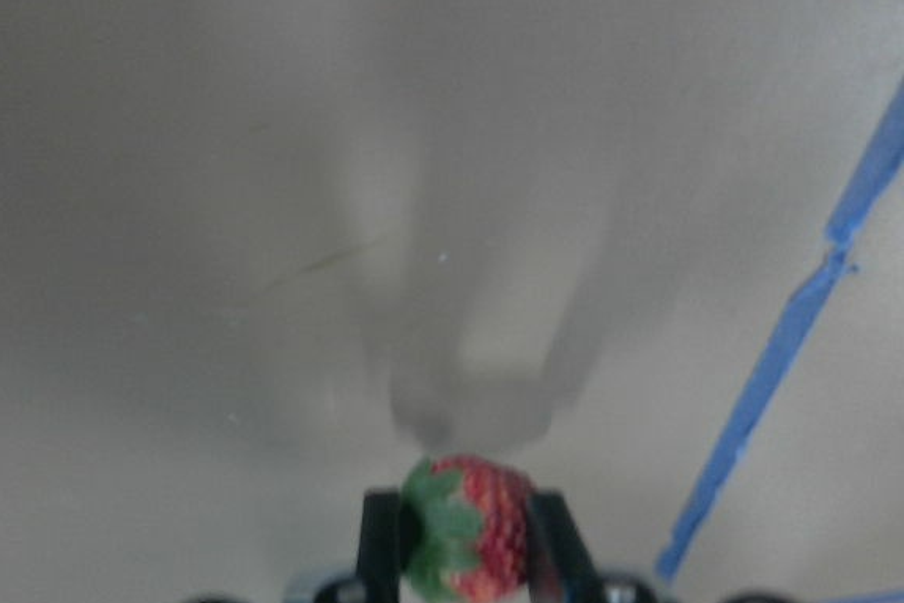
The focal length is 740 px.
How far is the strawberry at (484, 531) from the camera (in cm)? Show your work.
Physical size ≈ 2.1 cm
Endpoints: (421, 529), (525, 533)
Apparent size = √((525 − 421)² + (533 − 529)²) = 104 px
Depth = focal length × physical size ÷ apparent size = 740 × 2.1 ÷ 104 = 14.9 cm
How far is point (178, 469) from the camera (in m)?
0.16
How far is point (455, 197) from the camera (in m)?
0.13
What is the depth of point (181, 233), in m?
0.12
